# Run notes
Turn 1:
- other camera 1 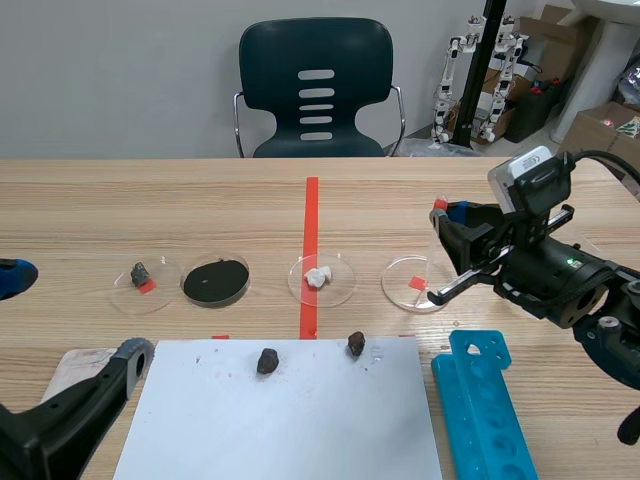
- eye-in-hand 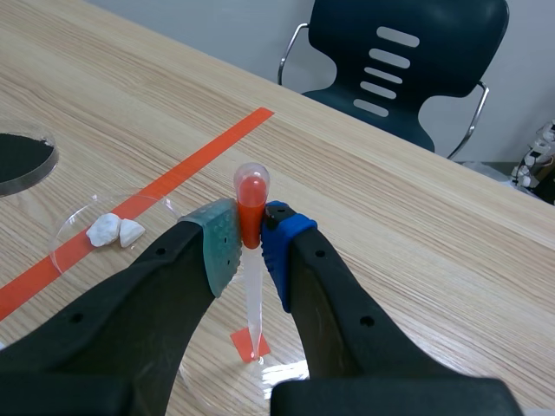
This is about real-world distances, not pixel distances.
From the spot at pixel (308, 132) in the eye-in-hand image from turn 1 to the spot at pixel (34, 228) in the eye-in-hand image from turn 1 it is 10.8 in.
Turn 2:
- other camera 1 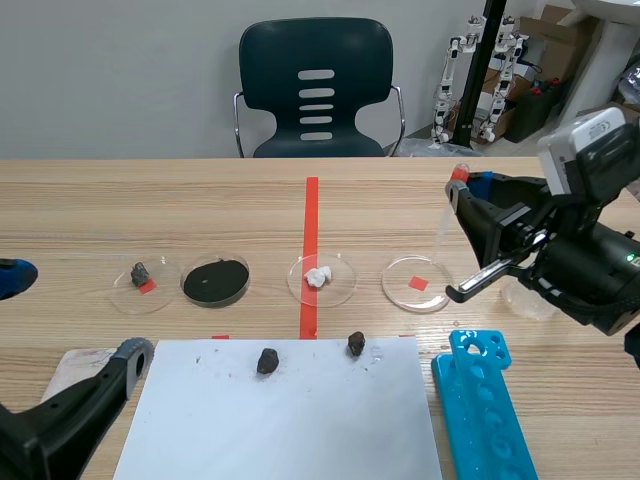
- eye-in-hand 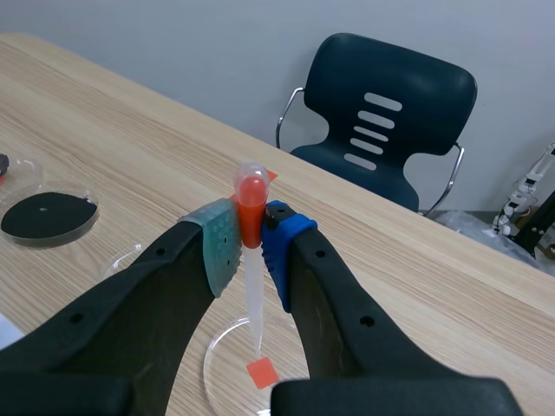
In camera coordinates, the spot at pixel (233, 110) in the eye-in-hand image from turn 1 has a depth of 15.5 in.
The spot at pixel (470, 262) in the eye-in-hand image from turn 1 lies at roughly 11.5 in from the camera.
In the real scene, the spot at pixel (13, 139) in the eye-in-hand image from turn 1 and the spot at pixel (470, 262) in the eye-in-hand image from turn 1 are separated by 16.7 in, point to point.
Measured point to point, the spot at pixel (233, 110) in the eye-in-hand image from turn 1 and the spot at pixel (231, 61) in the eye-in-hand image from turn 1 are 28.9 in apart.
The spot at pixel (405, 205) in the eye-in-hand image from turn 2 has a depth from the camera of 39.3 in.
